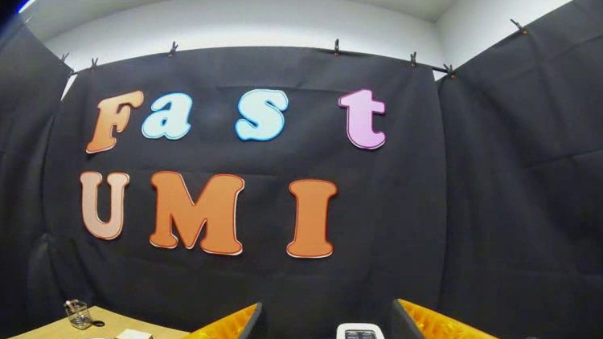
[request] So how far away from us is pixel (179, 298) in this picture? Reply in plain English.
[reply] The depth is 28.1 inches.
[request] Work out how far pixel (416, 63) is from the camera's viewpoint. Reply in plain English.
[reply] Somewhere near 41.4 inches.
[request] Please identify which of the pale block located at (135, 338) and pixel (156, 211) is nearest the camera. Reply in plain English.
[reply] The pale block located at (135, 338) is nearer.
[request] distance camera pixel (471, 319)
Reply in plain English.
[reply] About 22.8 inches.
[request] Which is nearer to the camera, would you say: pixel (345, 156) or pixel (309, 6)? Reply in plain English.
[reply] Looks like pixel (345, 156).
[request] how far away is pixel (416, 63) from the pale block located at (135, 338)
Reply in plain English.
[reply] About 65.9 inches.
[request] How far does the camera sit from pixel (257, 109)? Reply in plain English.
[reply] I'd say 35.5 inches.
